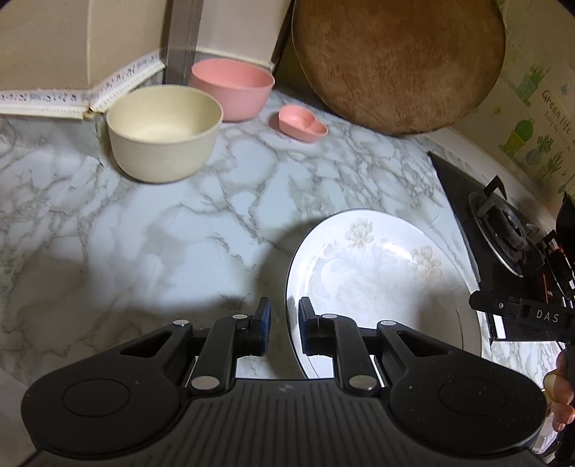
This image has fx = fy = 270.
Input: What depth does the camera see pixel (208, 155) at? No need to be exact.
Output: Looks like 24 centimetres.
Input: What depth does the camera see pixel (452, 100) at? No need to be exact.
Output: Looks like 37 centimetres.
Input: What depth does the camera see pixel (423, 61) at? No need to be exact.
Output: Looks like 32 centimetres.
